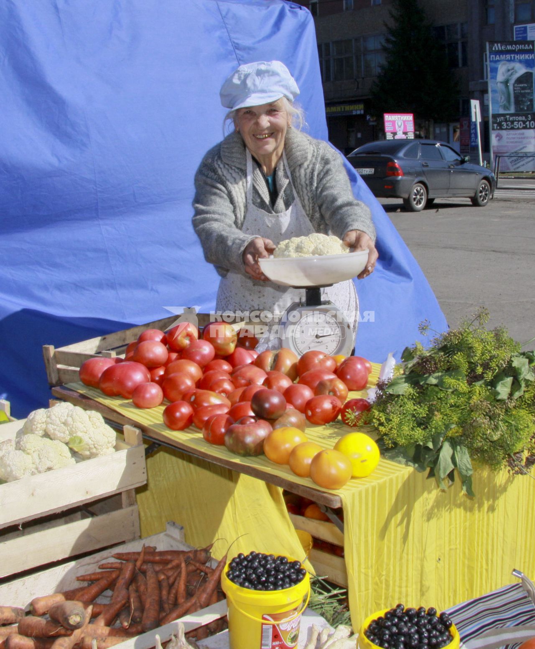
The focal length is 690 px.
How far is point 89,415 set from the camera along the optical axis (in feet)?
8.86

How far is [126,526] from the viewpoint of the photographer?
272 cm

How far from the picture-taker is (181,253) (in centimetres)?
546

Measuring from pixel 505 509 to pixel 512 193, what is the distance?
1853 centimetres

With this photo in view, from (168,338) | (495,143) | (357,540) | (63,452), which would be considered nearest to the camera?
(357,540)

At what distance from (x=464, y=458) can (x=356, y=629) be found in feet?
2.13

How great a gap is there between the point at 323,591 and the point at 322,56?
43.4m

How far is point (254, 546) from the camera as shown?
8.97ft

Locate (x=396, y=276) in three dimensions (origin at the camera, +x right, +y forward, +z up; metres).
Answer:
(1.09, 5.89, 0.41)

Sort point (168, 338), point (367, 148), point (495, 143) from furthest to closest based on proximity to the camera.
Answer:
1. point (495, 143)
2. point (367, 148)
3. point (168, 338)

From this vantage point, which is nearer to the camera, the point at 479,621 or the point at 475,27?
the point at 479,621

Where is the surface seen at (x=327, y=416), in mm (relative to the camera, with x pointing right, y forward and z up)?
(224, 2572, -340)

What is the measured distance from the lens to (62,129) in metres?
4.72

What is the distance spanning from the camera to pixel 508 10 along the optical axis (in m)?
33.5

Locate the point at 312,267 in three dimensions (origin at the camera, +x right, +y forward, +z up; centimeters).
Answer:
(17, 270, 22)

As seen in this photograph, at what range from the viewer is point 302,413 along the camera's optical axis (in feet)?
8.71

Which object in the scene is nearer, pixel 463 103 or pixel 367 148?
pixel 367 148

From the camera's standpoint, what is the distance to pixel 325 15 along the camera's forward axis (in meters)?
41.3

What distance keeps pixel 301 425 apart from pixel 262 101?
1.70 metres

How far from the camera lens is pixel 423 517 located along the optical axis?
2.32 meters

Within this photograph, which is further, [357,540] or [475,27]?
[475,27]

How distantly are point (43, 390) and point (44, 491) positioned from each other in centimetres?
237

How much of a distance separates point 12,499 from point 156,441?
557 millimetres
